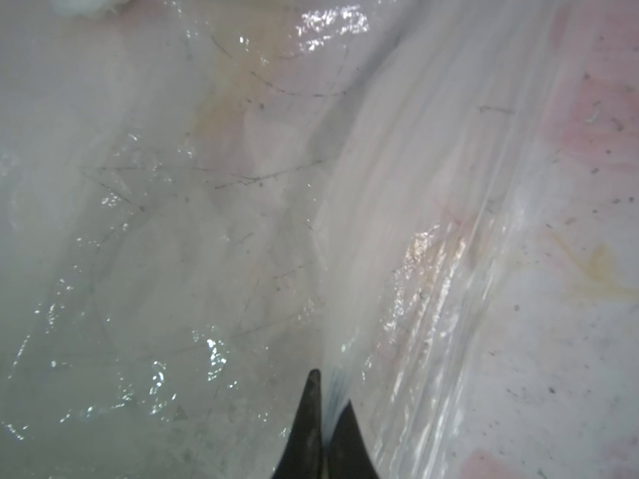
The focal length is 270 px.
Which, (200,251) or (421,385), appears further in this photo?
(200,251)

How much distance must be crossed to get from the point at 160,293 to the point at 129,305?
0.063 ft

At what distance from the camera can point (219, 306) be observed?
0.136 meters

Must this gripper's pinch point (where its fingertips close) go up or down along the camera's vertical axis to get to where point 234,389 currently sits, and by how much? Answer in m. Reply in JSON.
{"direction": "down", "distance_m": 0.019}

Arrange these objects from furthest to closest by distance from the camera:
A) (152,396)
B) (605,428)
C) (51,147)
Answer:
1. (51,147)
2. (152,396)
3. (605,428)

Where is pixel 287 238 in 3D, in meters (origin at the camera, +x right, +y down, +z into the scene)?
(-0.016, -0.001, 0.133)

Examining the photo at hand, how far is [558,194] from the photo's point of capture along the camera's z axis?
114 mm

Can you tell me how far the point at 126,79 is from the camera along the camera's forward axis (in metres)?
0.154

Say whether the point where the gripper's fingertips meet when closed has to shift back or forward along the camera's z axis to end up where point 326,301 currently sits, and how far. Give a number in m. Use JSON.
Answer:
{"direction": "forward", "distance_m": 0.031}

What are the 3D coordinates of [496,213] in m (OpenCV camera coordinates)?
(0.079, -0.011, 0.118)

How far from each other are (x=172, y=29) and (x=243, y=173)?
0.300 feet

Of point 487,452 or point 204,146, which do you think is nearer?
point 487,452

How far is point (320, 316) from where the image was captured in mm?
128

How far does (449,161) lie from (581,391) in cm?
10.4

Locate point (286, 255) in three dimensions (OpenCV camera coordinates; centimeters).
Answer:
(-1.6, 0.7, 13.2)

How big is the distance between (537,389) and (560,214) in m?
0.070

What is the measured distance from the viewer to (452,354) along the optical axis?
0.385 feet

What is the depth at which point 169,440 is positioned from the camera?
0.136 metres

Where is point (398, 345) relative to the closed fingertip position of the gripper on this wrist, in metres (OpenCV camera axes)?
(0.033, -0.004, 0.025)

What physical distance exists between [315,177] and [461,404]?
115mm

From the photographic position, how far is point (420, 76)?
0.127 m

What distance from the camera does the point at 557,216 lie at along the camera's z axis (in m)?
0.114

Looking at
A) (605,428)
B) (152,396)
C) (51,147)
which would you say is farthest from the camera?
(51,147)

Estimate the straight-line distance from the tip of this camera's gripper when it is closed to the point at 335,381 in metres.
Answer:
0.031

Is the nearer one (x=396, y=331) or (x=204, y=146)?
(x=396, y=331)

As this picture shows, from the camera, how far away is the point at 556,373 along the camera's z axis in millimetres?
110

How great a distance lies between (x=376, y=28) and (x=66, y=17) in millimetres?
188
